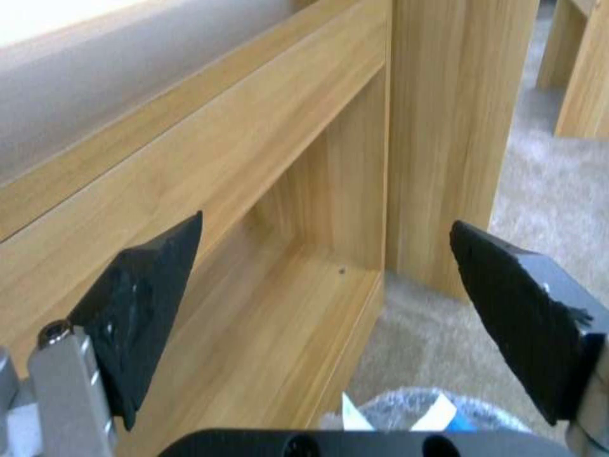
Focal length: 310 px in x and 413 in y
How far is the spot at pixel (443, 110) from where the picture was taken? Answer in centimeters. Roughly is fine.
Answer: 52
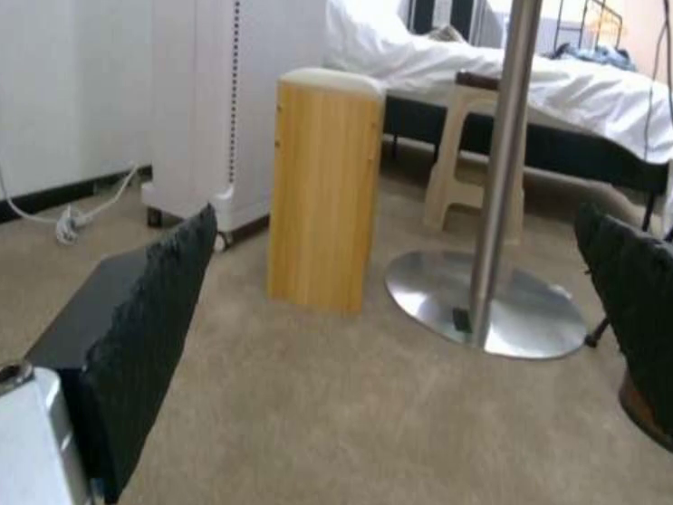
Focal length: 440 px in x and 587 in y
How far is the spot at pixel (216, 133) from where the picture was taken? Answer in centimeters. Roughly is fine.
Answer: 124
